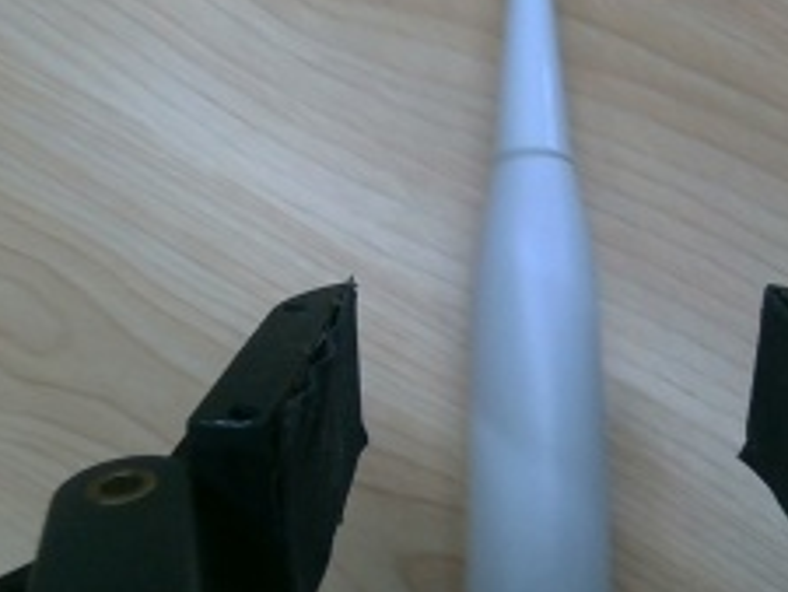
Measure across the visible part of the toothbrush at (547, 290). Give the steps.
Physical span ≈ 2.2 cm
Edges: (478, 290), (593, 290)
Apparent span = 593 - 478 = 115 px
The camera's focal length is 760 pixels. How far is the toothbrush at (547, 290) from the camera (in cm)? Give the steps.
Depth = focal length × physical span / apparent span = 760 × 2.2 / 115 = 14.5 cm
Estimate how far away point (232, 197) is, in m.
0.16
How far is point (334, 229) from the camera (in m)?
0.16
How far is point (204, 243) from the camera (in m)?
0.16
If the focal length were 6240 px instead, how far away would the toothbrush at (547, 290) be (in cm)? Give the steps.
Depth = focal length × physical span / apparent span = 6240 × 2.2 / 115 = 119.4 cm
